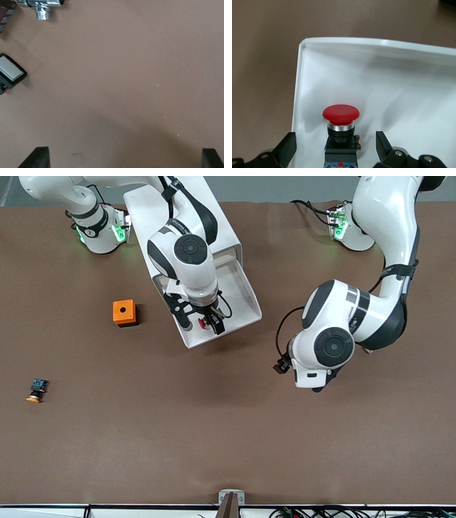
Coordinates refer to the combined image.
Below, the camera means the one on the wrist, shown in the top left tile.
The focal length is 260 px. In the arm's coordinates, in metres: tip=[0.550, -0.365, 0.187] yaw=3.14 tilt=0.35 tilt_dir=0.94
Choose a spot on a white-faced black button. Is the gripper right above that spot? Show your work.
White-faced black button: pixel (5, 71)
Spot straight below the gripper: (163, 60)
Gap right in the picture ~ -0.227 m
Gap up in the picture ~ -0.021 m
Picture right, in the arm's axes = (cos(yaw), sin(yaw)) = (cos(3.14), sin(3.14)) = (-1.000, 0.002)
Picture up, in the arm's axes = (-sin(yaw), cos(yaw)) = (-0.002, -1.000)
Move = gap right * picture right + gap up * picture up = -0.227 * (-1.000, 0.002) + (-0.021) * (-0.002, -1.000) = (0.227, 0.021) m
Goal = tip + move = (0.550, -0.365) + (0.227, 0.021) = (0.777, -0.344) m
Length of the move = sqrt(0.227**2 + 0.021**2) = 0.228 m
Lined up (within 0.02 m)? 0.228 >= 0.02, so no
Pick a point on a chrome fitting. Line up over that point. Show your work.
Chrome fitting: pixel (40, 2)
Spot straight below the gripper: (163, 60)
Gap right in the picture ~ -0.154 m
Gap up in the picture ~ 0.077 m
Picture right, in the arm's axes = (cos(yaw), sin(yaw)) = (cos(3.14), sin(3.14)) = (-1.000, 0.002)
Picture up, in the arm's axes = (-sin(yaw), cos(yaw)) = (-0.002, -1.000)
Move = gap right * picture right + gap up * picture up = -0.154 * (-1.000, 0.002) + 0.077 * (-0.002, -1.000) = (0.154, -0.077) m
Goal = tip + move = (0.550, -0.365) + (0.154, -0.077) = (0.704, -0.442) m
Length of the move = sqrt(0.154**2 + (-0.077)**2) = 0.172 m
Lined up to begin with (within 0.02 m)? 0.172 >= 0.02, so no
